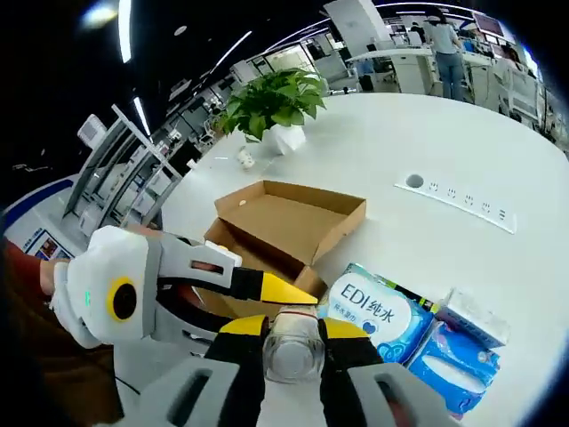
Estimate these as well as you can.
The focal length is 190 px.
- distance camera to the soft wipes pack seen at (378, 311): 7.2 in
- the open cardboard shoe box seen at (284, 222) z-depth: 14.0 in
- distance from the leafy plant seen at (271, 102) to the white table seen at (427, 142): 18.0 in
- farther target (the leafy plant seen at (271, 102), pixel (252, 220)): The leafy plant seen at (271, 102)
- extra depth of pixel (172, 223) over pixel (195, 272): 29.3 in
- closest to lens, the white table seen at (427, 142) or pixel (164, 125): The white table seen at (427, 142)
